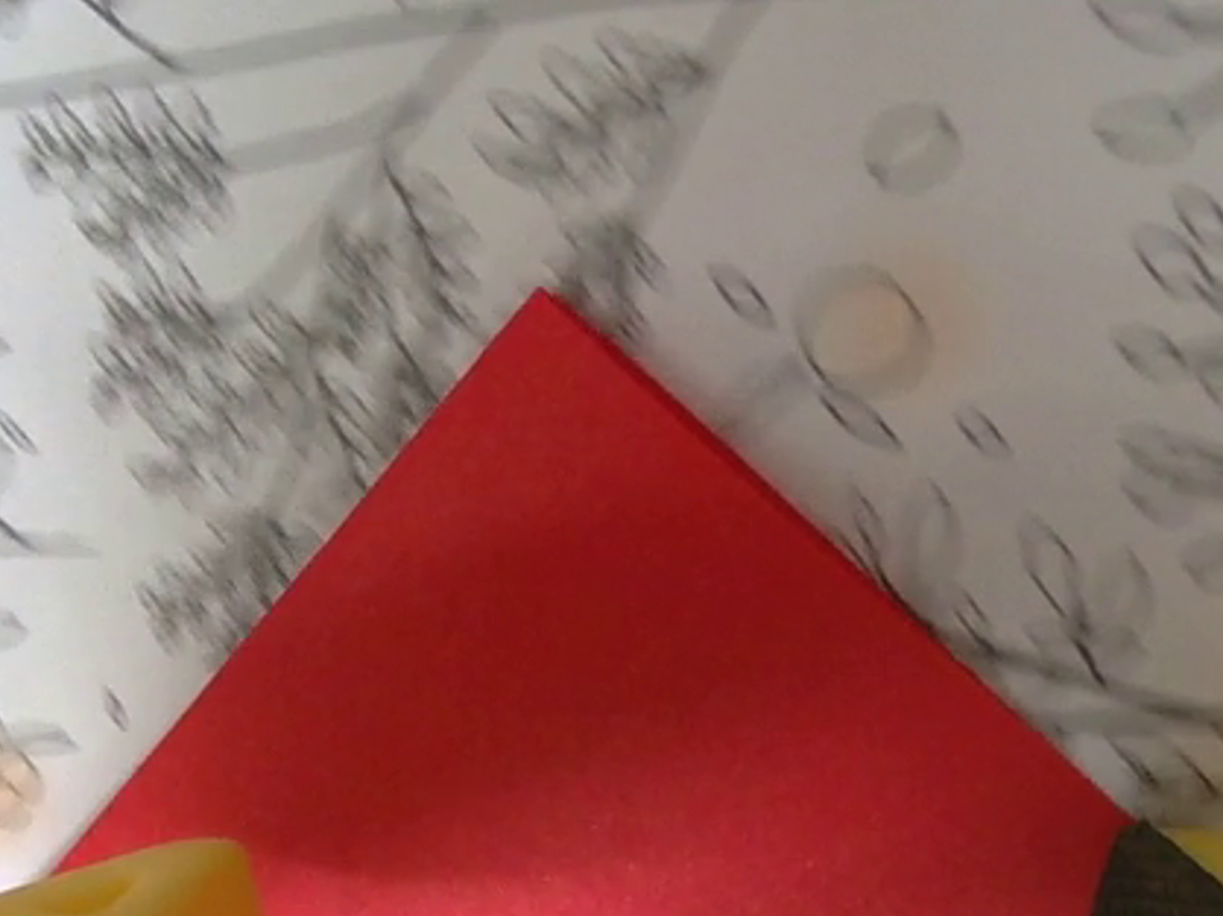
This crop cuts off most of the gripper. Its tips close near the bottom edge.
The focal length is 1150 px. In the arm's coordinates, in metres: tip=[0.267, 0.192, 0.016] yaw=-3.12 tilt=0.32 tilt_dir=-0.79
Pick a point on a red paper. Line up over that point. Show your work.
Red paper: pixel (653, 853)
Going straight down, the gripper lands at: (701, 861)
Error right in the image ~ -0.004 m
Error up in the image ~ 0.000 m
Image right, in the arm's axes = (cos(yaw), sin(yaw)) = (cos(-3.12), sin(-3.12)) = (-1.000, -0.022)
Image up, in the arm's axes = (-sin(yaw), cos(yaw)) = (0.022, -1.000)
Move = error right * image right + error up * image up = -0.004 * (-1.000, -0.022) + 0.000 * (0.022, -1.000) = (0.004, 0.000) m
New position = tip + move = (0.267, 0.192) + (0.004, 0.000) = (0.271, 0.192) m
Length of the move = sqrt(0.004**2 + 0.000**2) = 0.004 m
Lined up before moving (within 0.02 m)? 0.004 < 0.02, so yes
